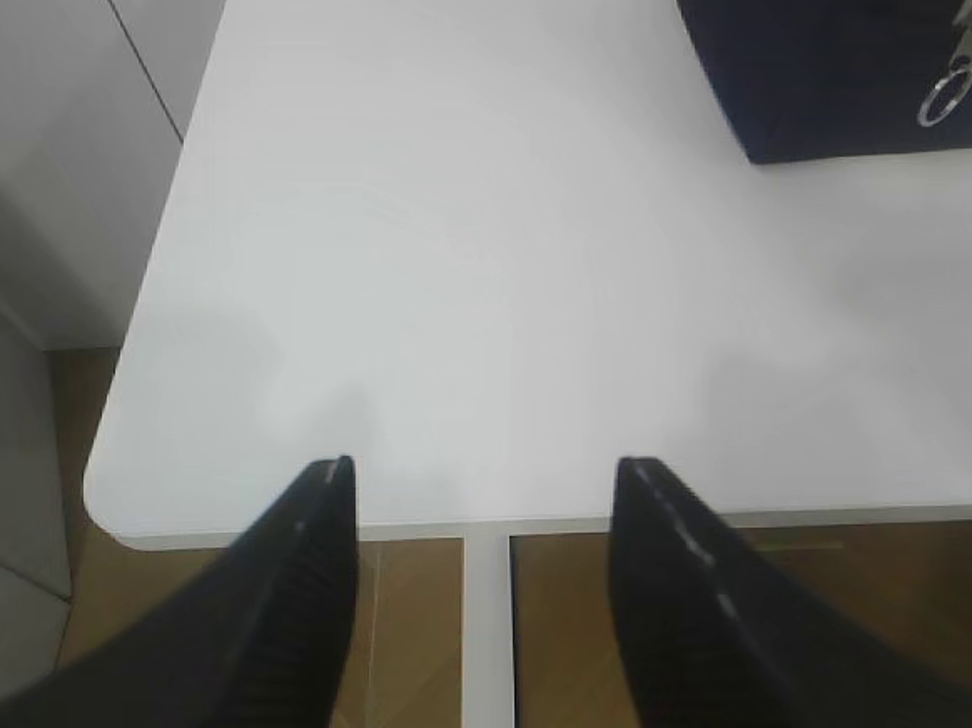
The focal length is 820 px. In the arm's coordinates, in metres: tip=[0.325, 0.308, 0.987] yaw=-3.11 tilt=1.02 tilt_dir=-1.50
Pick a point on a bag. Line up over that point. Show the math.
Bag: at (845, 39)
Where the gripper would land: below the image
Offset right in the image ≈ 0.136 m
Offset up in the image ≈ 0.234 m
Image right, in the arm's axes = (cos(yaw), sin(yaw)) = (cos(-3.11), sin(-3.11)) = (-1.000, -0.032)
Image up, in the arm's axes = (-sin(yaw), cos(yaw)) = (0.032, -1.000)
Move = offset right × image right + offset up × image up = 0.136 × (-1.000, -0.032) + 0.234 × (0.032, -1.000) = (-0.129, -0.238) m
Goal = tip + move = (0.325, 0.308) + (-0.129, -0.238) = (0.196, 0.070) m
Distance to move = √((-0.129)² + (-0.238)²) = 0.271 m
Lined up before the move (within 0.02 m)? 0.271 ≥ 0.02, so no
